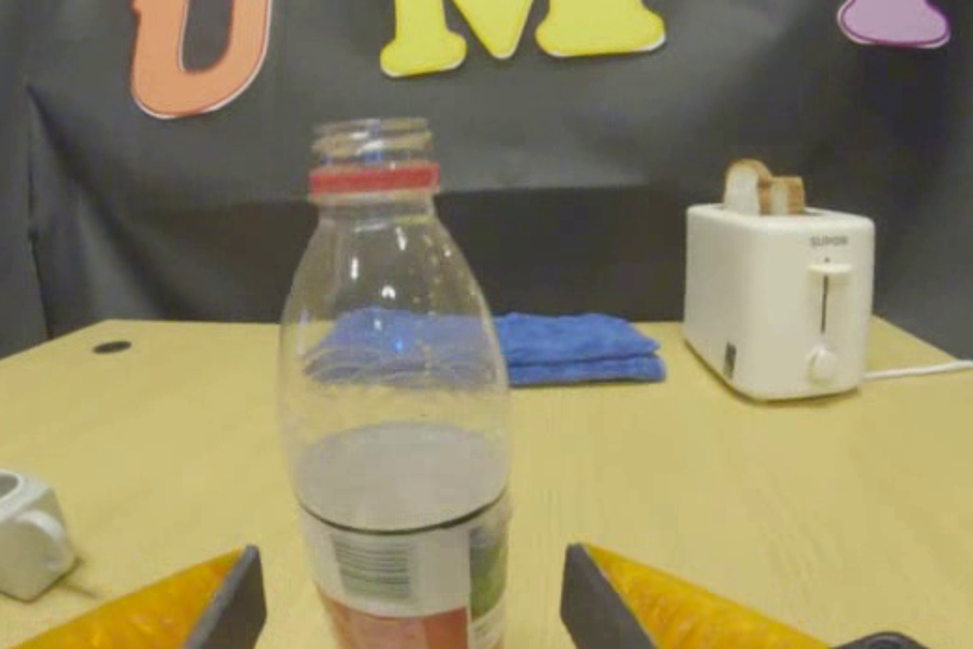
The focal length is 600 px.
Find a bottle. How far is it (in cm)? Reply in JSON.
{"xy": [388, 347], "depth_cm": 13.2}
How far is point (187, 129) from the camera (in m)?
0.897
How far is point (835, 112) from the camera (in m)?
0.533
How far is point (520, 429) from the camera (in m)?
0.450
